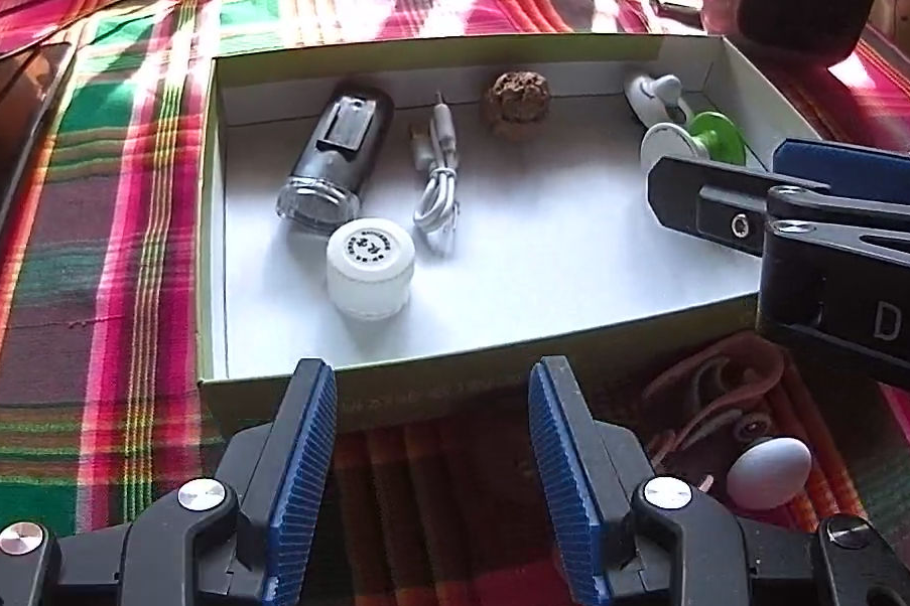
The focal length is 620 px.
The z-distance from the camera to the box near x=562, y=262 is 21.3 centimeters.
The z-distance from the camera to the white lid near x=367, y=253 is 18.4 centimeters.
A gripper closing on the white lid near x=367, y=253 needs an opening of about 2.5 centimeters.
